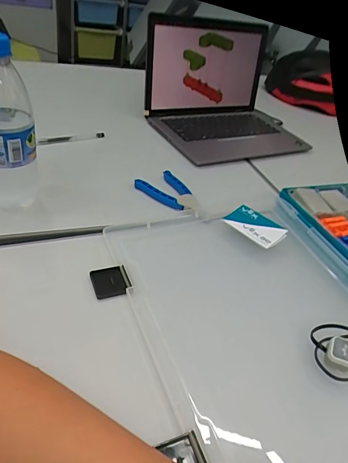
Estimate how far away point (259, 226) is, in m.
0.476
